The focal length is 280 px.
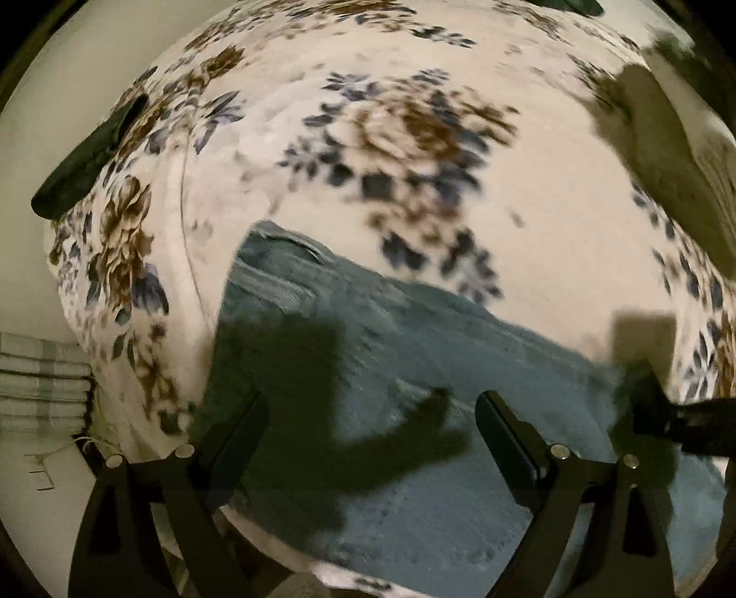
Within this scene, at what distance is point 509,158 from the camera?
0.174 metres

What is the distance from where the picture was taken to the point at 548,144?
0.174 m

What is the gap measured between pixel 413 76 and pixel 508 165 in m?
0.132

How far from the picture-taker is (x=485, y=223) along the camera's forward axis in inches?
6.51

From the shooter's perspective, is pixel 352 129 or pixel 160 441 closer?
pixel 160 441

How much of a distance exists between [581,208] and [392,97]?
0.180 meters

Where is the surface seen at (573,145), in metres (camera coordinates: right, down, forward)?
(0.185, -0.150, 0.172)

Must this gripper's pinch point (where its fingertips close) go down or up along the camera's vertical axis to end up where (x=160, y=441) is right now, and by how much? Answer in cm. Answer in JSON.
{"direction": "down", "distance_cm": 5.2}

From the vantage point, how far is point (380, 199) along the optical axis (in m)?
0.174

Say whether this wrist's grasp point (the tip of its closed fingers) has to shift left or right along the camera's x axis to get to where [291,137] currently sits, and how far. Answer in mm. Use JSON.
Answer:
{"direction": "left", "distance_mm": 61}

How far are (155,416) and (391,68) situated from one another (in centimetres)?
35.2

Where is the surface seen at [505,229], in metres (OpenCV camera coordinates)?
(0.088, -0.053, 0.163)

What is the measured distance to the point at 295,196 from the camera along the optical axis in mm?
177

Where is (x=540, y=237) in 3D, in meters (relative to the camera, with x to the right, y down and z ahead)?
(0.115, -0.049, 0.160)

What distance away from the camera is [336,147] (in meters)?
0.185

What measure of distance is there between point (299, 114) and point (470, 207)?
161 millimetres

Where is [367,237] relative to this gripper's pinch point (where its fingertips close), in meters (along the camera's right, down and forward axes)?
(-0.001, -0.080, 0.040)

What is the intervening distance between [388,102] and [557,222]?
165mm

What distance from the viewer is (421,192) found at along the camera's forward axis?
0.174 m

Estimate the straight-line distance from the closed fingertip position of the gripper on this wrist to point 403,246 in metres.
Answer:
0.085

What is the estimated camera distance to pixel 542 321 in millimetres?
153

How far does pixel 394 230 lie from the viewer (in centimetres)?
17.0

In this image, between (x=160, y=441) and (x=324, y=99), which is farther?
(x=324, y=99)

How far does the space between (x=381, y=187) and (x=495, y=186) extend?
0.081 m
